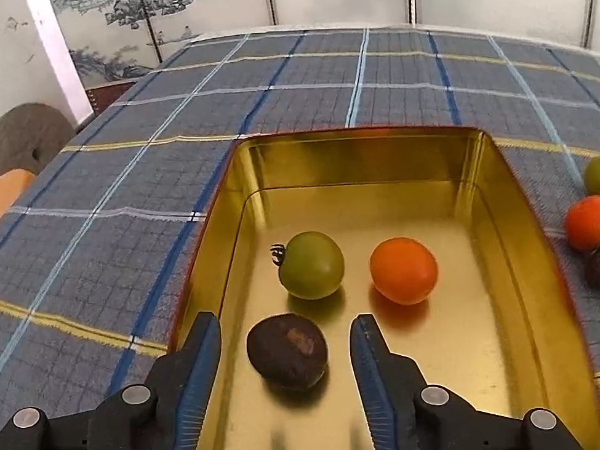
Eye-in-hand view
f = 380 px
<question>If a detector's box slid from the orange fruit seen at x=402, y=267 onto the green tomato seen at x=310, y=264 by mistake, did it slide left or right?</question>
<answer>left</answer>
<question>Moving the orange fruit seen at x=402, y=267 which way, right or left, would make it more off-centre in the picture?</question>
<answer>right</answer>
